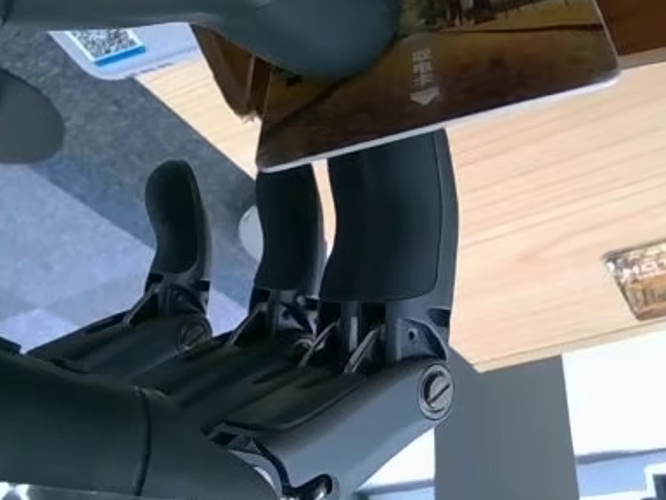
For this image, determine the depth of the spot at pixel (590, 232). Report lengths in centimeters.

41.5 centimeters

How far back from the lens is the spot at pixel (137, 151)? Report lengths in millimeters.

1527 millimeters

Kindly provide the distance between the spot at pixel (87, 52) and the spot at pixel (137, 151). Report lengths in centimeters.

129.6 centimeters

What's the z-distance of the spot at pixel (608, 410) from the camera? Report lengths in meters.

2.680 meters

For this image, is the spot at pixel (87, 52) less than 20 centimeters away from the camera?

no

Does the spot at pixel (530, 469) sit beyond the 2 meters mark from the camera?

no

